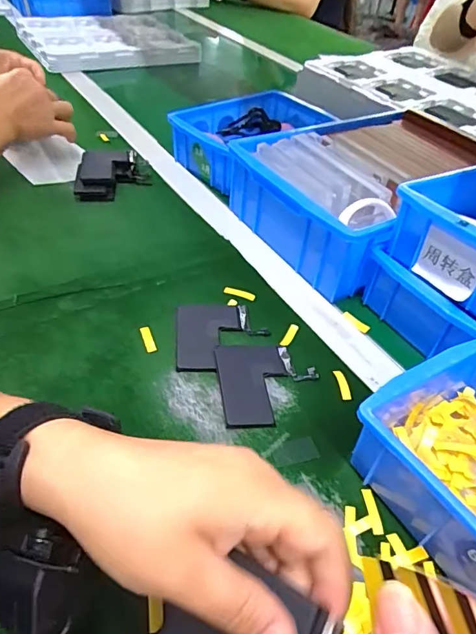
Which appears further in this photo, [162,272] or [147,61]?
[147,61]

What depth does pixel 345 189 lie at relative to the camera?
0.463 meters

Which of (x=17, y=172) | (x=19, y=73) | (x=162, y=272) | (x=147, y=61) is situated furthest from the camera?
(x=147, y=61)

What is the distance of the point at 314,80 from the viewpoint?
789 mm

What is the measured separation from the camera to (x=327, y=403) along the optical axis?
0.357 meters

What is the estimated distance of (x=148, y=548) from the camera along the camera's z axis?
0.514ft

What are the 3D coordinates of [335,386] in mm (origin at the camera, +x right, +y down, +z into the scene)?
(79, 57, 371)

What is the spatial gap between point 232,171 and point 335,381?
0.295 meters

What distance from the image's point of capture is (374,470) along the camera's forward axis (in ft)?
0.925

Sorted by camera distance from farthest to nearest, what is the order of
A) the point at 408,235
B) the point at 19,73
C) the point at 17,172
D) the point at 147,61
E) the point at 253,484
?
the point at 147,61
the point at 17,172
the point at 19,73
the point at 408,235
the point at 253,484

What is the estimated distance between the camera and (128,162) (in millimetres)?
585

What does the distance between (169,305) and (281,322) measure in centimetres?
10.3

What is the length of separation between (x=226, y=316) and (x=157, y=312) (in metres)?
0.063

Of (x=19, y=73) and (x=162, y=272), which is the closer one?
(x=162, y=272)

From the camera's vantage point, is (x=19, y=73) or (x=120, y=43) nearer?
(x=19, y=73)

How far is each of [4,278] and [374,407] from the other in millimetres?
355

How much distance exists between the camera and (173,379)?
355 millimetres

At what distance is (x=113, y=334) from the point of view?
0.386 m

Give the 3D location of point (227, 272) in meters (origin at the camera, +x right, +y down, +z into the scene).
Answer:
(-0.011, -0.044, 0.458)

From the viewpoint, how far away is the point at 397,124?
0.601 meters

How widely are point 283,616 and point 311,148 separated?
1.507 feet

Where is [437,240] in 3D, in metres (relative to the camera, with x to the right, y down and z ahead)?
(0.152, -0.058, 0.360)

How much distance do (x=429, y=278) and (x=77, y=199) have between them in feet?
1.307
